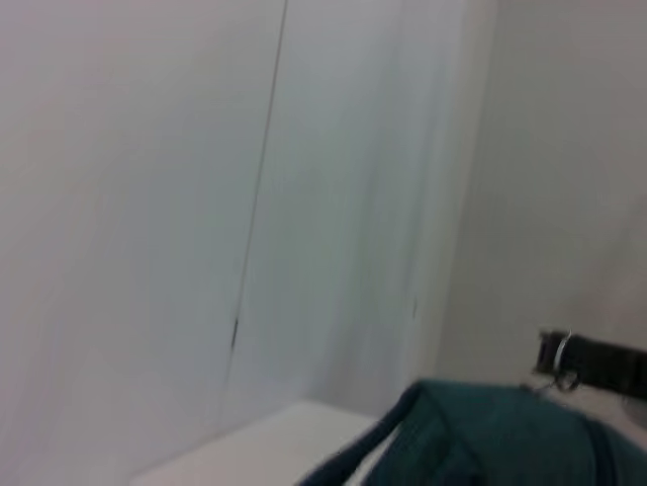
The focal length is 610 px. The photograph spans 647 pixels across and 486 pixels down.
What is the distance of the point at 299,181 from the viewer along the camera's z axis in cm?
77.2

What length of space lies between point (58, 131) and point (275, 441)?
1.358 feet

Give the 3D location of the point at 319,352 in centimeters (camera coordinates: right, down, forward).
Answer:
(0.5, 16.1, 93.1)

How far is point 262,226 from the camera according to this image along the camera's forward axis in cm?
70.4

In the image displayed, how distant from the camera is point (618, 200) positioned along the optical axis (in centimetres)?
159.9

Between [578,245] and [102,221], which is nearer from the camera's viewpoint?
[102,221]

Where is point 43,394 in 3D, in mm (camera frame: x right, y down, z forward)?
(-199, 108, 453)

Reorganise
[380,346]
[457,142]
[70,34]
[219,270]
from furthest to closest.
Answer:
[457,142] > [380,346] > [219,270] > [70,34]

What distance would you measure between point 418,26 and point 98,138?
78.6 cm

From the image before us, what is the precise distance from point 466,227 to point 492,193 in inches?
4.54

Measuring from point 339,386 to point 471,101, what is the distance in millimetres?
895

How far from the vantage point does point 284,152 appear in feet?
2.376

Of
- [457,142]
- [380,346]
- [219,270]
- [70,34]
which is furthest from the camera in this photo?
[457,142]

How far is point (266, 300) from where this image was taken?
2.437ft

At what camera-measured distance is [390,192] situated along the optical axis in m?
1.111

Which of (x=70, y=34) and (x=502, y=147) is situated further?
(x=502, y=147)

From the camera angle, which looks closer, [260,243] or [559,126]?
[260,243]

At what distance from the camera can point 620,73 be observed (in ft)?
5.276

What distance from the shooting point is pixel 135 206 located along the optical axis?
0.508 m

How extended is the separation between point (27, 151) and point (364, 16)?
1.950 ft

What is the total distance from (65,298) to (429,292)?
1.168 meters

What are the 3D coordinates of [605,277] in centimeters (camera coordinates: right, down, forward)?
(74.3, 8.2, 160.4)

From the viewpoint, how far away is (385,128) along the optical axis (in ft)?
3.383
